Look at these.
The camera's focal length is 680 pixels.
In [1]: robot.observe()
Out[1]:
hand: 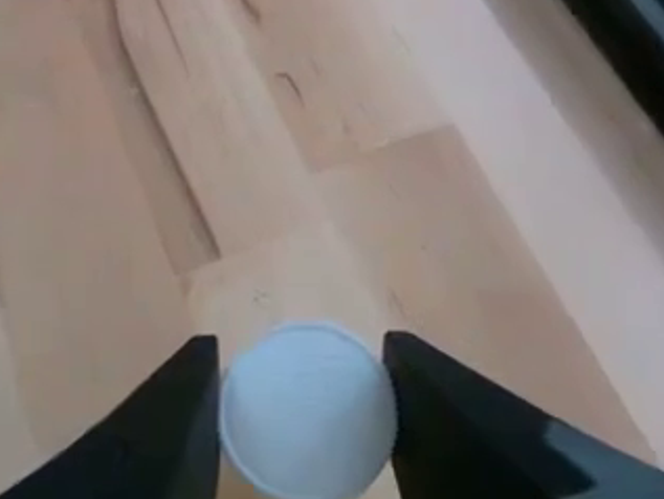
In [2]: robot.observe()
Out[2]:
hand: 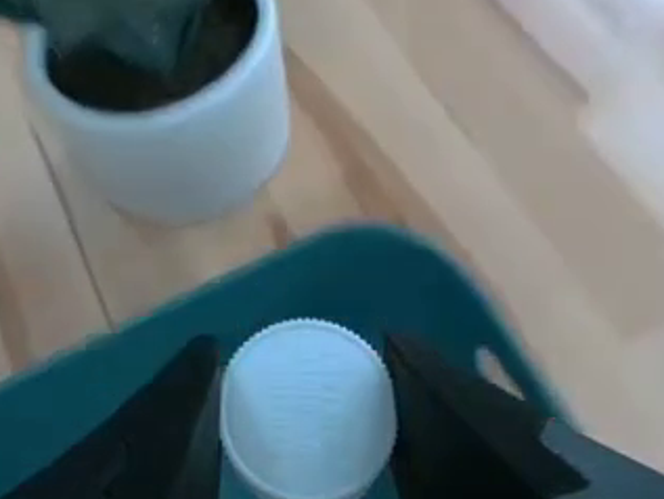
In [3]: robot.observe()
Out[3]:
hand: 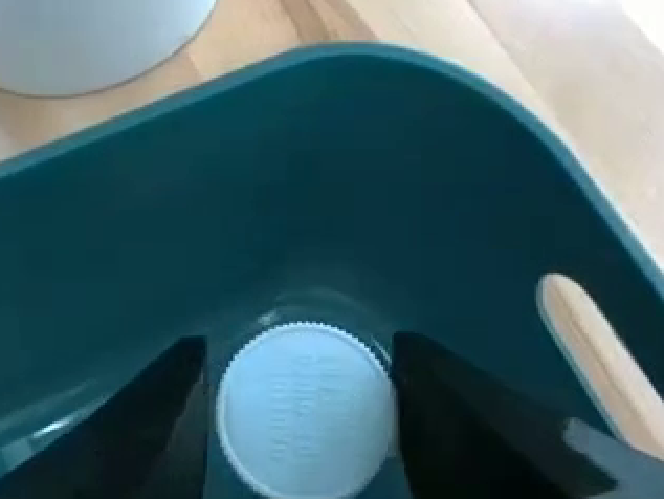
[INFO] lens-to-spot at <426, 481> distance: 9cm
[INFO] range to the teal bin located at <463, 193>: 12cm
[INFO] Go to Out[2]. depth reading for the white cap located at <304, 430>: 10cm
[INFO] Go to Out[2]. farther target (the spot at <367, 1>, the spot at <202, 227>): the spot at <367, 1>
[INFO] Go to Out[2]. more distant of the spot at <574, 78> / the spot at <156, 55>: the spot at <574, 78>
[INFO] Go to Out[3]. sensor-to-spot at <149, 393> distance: 8cm
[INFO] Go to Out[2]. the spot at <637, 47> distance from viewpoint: 32cm
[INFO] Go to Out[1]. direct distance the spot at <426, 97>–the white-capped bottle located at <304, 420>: 13cm
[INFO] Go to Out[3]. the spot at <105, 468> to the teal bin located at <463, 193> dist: 8cm
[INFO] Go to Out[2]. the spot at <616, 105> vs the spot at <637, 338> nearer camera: the spot at <637, 338>
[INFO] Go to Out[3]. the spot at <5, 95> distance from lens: 19cm
